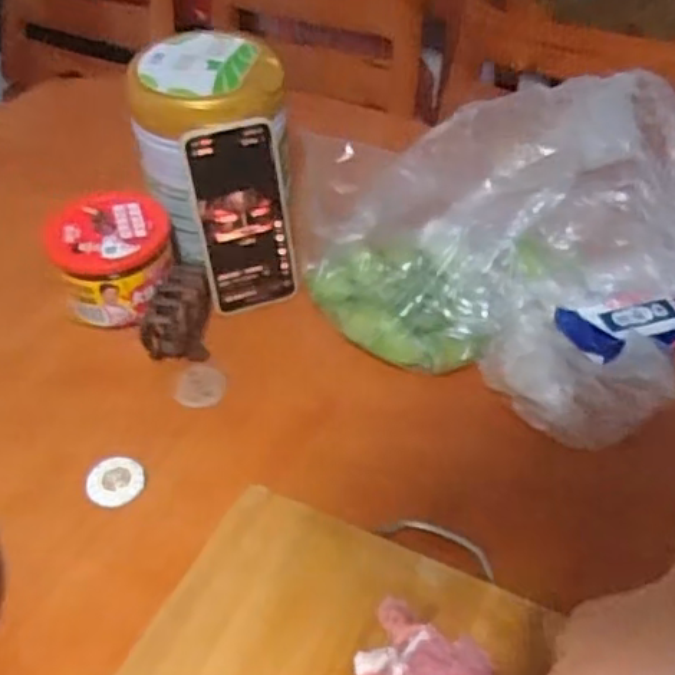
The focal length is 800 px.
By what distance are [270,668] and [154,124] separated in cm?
42.1

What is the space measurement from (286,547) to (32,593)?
170 millimetres

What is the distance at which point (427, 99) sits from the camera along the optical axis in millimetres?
1463

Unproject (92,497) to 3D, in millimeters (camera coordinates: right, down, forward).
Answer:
(-177, 116, 582)

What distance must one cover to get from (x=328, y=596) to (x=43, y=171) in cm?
56.4

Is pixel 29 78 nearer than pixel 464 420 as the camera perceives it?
No

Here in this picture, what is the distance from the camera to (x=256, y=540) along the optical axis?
54.0 cm

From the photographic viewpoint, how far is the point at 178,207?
27.43 inches

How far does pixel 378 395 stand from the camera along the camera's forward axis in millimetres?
641

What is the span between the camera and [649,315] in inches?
26.30

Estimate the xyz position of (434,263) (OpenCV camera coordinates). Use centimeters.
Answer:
(8.1, -6.2, 67.2)

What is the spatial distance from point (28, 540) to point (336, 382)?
0.256m

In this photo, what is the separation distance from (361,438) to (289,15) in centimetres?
89.8

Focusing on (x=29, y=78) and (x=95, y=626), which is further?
(x=29, y=78)

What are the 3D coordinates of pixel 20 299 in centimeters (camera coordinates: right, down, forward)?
(-28.3, -3.4, 72.3)

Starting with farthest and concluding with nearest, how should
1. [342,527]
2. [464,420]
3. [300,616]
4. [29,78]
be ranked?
[29,78]
[464,420]
[342,527]
[300,616]

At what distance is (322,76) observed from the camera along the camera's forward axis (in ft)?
4.242

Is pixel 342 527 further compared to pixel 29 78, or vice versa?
pixel 29 78

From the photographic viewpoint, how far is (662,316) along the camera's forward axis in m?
0.671

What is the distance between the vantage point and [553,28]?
117.0 centimetres

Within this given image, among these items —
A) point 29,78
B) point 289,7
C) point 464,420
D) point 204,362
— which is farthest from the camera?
point 29,78

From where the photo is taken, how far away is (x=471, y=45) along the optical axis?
1.168 meters

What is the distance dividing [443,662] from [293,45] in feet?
3.564
